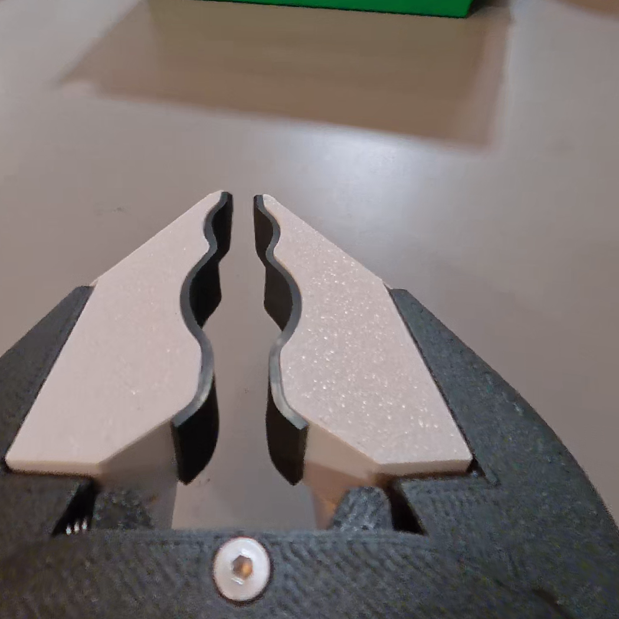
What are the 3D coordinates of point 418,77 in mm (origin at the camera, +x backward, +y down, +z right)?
(-294, -150, 67)

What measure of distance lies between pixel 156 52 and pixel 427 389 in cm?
33.9

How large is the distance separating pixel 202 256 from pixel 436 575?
70 millimetres

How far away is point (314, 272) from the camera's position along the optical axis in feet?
0.332

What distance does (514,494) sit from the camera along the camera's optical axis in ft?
0.226

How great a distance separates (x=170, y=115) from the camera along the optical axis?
0.279 meters

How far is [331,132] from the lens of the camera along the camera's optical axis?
0.877 ft

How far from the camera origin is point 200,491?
0.171 m

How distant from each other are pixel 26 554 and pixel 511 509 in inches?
2.26

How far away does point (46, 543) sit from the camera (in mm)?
54

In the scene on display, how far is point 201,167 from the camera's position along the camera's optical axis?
25.4 centimetres

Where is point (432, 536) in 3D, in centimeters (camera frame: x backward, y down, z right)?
(-6.3, 2.6, 1.4)

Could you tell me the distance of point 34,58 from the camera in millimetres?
317

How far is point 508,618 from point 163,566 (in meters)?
0.035

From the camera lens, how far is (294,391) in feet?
0.253

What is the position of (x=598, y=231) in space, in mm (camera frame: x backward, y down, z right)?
(-230, -39, 128)
